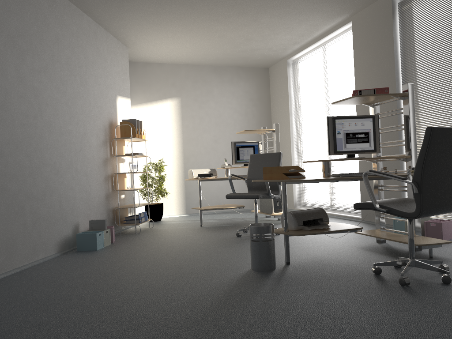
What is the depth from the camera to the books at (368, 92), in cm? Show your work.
Edge pixels: (352, 93), (389, 90)
Real span parallel to the image plane ≈ 35.8 cm
Apparent span = √((389 - 352)² + (93 - 90)²) = 37 px
Focal length ≈ 390 px
Depth = focal length · real span / apparent span = 390 · 35.8 / 37 = 377.4 cm
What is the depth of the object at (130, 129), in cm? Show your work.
Edge pixels: (120, 129), (138, 129)
Real span parallel to the image plane ≈ 28.1 cm
Apparent span = 138 - 120 = 18 px
Depth = focal length · real span / apparent span = 390 · 28.1 / 18 = 608.8 cm
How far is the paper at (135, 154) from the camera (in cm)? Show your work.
Edge pixels: (125, 154), (143, 154)
Real span parallel to the image plane ≈ 28.6 cm
Apparent span = 143 - 125 = 18 px
Depth = focal length · real span / apparent span = 390 · 28.6 / 18 = 619.7 cm
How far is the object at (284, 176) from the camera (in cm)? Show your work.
Edge pixels: (263, 177), (304, 175)
Real span parallel to the image plane ≈ 37.0 cm
Apparent span = √((304 - 263)² + (177 - 175)²) = 41 px
Depth = focal length · real span / apparent span = 390 · 37.0 / 41 = 352.0 cm
